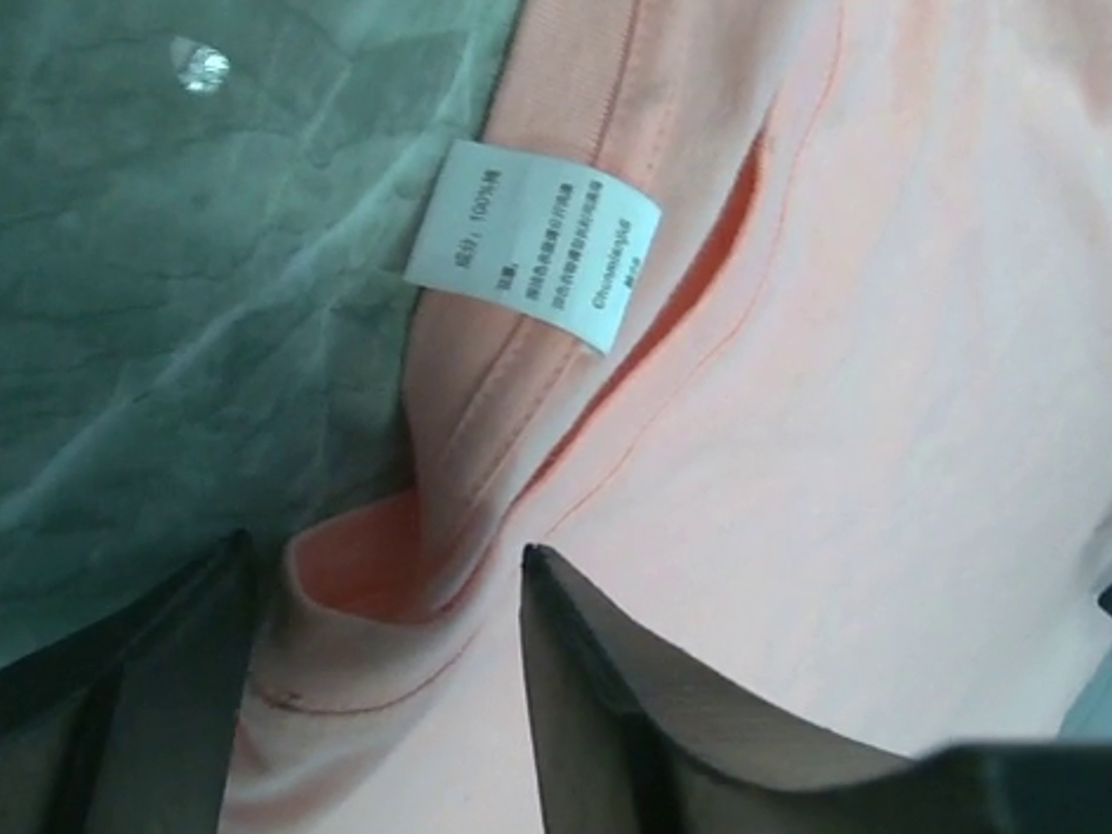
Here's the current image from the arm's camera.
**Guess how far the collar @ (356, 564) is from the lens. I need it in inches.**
6.1

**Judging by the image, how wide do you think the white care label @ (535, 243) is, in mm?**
33

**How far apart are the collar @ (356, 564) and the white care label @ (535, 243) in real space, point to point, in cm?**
5.9

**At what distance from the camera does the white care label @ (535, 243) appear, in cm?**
13.5

